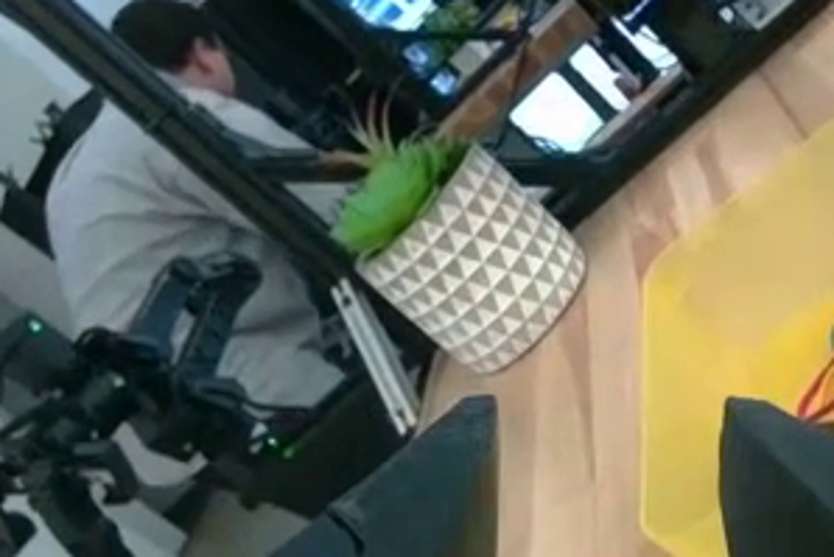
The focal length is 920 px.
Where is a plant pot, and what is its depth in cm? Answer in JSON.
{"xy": [477, 275], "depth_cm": 63.8}
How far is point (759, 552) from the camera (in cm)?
9.7
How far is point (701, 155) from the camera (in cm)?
67.7
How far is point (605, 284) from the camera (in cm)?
64.6
